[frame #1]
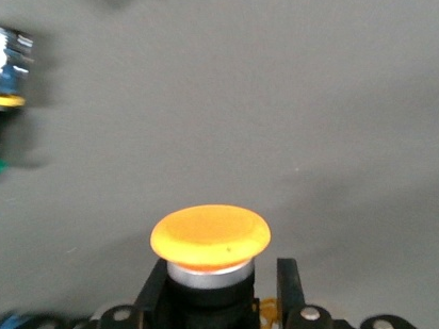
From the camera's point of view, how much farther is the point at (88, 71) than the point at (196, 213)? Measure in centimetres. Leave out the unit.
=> 7.4
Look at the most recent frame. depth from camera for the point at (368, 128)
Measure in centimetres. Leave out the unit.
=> 23.1
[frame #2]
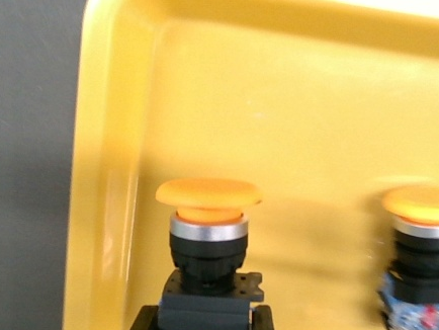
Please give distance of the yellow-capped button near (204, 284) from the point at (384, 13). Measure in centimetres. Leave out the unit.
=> 13.2
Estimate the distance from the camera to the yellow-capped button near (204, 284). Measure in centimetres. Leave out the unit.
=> 14.1
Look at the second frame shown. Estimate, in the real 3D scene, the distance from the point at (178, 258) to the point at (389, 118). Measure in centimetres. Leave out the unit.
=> 12.9
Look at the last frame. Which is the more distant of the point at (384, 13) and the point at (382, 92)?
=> point at (382, 92)
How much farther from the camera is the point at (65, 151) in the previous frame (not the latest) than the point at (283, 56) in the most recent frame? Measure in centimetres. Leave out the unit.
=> 3.7
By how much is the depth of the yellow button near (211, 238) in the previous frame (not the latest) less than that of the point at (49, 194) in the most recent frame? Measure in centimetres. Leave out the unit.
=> 9.8
